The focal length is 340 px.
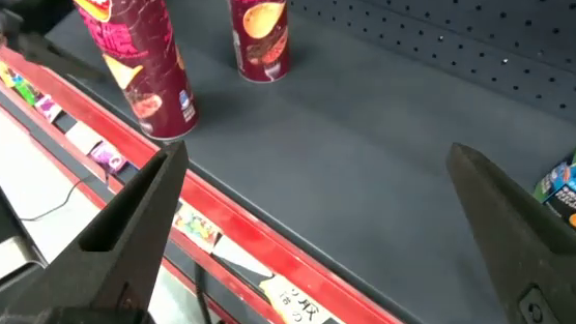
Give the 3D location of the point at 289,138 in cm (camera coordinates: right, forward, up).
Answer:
(0.1, 35.8, 2.5)

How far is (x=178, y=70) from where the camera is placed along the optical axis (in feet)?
1.039

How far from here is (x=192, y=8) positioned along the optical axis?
1.705 ft

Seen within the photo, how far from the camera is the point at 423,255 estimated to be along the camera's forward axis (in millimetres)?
278

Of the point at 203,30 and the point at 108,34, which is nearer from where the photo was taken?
the point at 108,34

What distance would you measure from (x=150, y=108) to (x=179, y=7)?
276 millimetres

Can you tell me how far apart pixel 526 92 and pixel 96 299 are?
0.439 meters

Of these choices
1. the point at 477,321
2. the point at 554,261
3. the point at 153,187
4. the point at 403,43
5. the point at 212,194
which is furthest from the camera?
the point at 403,43

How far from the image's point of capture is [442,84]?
401 mm

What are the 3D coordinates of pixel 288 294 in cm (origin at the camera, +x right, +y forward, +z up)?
(0.0, 63.0, -24.6)

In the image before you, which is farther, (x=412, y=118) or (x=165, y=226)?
(x=412, y=118)

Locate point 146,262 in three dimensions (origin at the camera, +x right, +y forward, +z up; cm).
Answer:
(-3.6, 8.6, -2.5)

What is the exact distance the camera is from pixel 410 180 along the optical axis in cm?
32.1

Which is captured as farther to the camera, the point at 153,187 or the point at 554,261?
the point at 153,187

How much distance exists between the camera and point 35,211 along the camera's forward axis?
130.0 centimetres

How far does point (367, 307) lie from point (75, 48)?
0.489m

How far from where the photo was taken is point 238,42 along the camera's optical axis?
384 millimetres

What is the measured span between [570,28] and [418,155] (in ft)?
0.582

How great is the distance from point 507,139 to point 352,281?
0.736 ft

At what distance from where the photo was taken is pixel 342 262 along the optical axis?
276mm

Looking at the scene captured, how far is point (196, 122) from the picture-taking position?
0.373 metres

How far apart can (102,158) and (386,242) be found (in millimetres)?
792

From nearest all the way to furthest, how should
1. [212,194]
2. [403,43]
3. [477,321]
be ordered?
1. [477,321]
2. [212,194]
3. [403,43]
